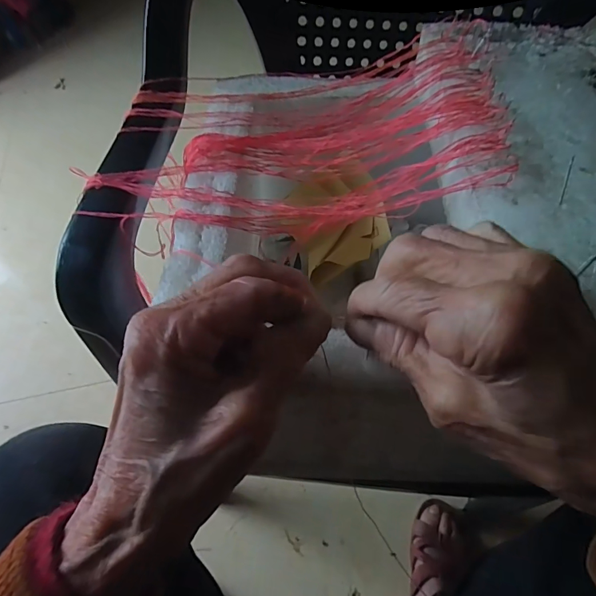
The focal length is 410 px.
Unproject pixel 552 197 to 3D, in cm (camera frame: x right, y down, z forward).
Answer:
(12.9, -5.1, 20.8)

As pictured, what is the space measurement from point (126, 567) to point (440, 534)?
565 mm

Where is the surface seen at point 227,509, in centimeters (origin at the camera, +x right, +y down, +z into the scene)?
(-10.6, 31.8, 61.8)

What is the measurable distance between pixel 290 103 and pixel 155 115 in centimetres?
11.0

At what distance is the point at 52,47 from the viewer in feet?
4.668

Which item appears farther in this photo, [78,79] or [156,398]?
[78,79]

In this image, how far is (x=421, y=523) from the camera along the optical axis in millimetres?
590

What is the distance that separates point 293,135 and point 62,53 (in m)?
1.537

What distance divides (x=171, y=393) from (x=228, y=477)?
36 mm

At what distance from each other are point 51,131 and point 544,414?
1280 millimetres

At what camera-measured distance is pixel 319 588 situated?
0.561 metres

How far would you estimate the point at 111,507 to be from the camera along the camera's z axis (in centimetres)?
13.6

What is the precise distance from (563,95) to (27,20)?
1679 mm

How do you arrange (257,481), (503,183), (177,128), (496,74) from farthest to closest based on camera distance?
1. (257,481)
2. (177,128)
3. (496,74)
4. (503,183)

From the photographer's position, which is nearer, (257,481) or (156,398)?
(156,398)

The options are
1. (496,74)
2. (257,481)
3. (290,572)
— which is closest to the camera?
(496,74)

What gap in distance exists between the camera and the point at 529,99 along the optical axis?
0.848 ft

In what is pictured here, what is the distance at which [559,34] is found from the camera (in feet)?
1.071

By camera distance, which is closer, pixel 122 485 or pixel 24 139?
pixel 122 485

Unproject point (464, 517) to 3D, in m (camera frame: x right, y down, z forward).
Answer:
(0.249, 0.327, 0.612)

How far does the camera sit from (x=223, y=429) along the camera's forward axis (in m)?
0.134

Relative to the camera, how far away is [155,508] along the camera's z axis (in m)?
0.131

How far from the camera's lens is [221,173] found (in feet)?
0.939
